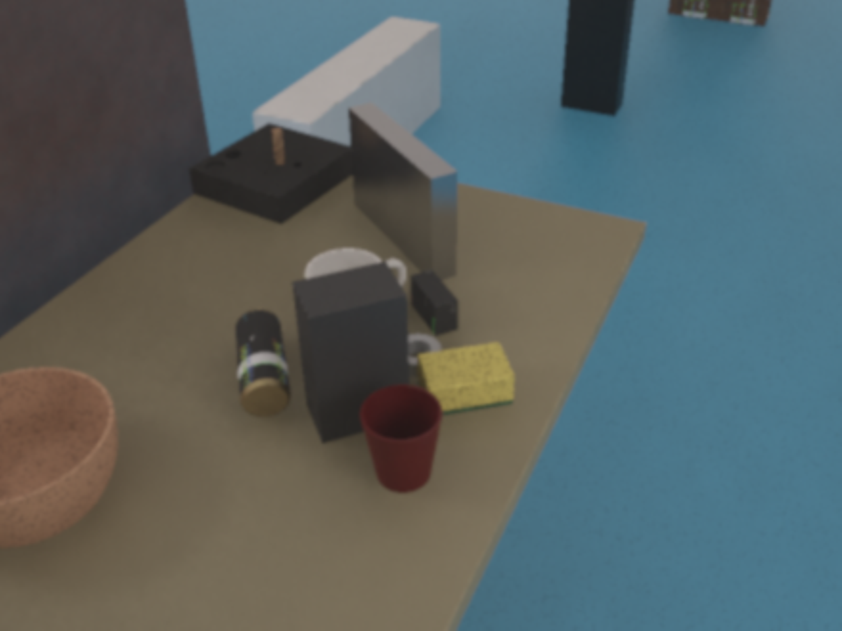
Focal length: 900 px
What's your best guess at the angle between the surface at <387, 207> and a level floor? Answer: ~90°
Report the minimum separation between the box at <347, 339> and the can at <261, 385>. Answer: ~0.6in
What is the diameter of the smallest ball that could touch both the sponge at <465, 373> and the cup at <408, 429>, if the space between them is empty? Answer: ~1.9in
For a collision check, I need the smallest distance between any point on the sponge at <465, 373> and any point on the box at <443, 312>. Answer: ~2.9in
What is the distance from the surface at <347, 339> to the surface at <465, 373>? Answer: ~6.2in
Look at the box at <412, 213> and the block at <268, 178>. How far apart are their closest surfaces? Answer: ~2.2in
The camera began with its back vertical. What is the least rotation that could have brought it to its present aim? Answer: ~37°
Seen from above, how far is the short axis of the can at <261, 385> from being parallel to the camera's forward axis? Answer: ~78°
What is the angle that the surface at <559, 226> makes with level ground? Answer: ~0°
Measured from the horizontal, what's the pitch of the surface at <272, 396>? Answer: ~90°
